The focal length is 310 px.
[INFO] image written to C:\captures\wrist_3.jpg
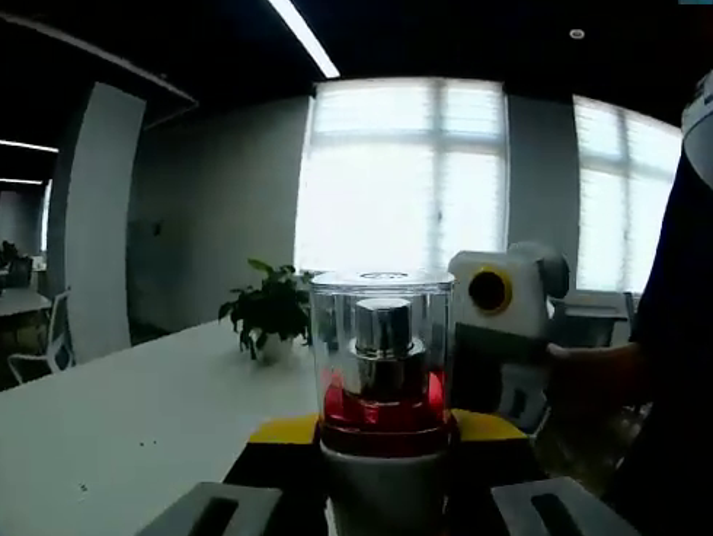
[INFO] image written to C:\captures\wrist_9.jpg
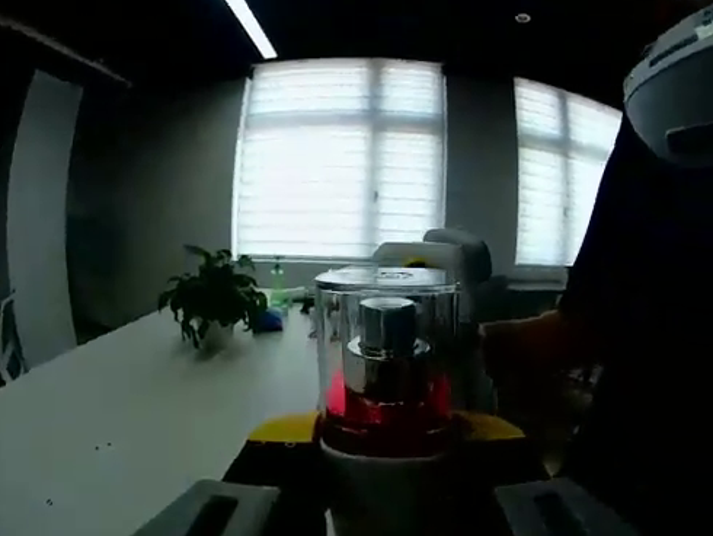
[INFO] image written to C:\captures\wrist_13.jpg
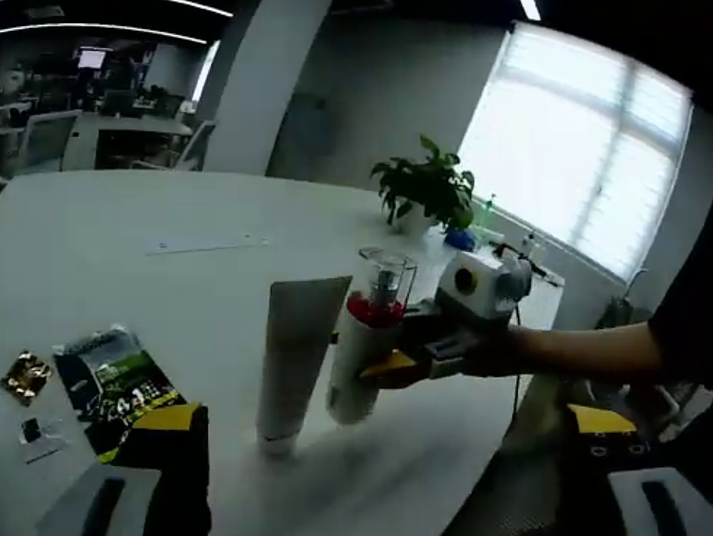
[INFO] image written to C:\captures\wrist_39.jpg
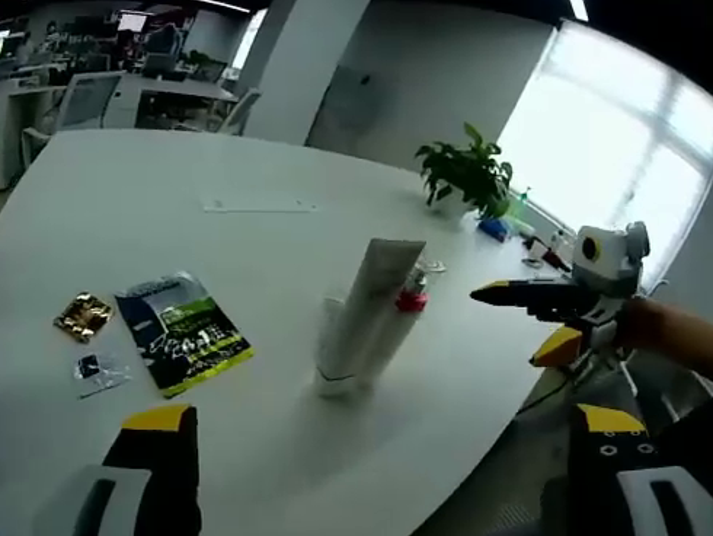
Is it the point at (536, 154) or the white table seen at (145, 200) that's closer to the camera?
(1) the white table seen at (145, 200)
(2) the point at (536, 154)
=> (1)
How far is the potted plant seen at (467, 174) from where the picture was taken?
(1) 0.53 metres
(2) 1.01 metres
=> (2)
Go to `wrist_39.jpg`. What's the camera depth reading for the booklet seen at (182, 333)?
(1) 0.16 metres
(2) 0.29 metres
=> (2)
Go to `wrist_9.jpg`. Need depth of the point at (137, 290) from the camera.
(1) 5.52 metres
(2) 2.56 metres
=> (2)
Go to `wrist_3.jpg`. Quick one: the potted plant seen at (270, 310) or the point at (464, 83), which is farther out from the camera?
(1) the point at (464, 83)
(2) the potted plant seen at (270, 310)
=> (1)
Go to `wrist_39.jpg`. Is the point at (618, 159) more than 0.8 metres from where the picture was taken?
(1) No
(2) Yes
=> (2)
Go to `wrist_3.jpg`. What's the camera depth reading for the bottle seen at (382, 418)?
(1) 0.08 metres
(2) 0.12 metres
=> (1)
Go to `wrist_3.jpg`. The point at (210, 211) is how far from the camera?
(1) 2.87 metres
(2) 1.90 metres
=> (1)
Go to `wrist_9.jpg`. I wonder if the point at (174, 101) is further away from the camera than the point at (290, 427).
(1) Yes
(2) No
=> (1)
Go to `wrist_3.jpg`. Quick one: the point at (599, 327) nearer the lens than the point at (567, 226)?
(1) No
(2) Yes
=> (2)
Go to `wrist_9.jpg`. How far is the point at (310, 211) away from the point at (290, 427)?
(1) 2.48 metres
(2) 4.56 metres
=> (1)
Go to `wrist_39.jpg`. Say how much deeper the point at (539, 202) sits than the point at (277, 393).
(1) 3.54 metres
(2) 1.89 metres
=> (2)
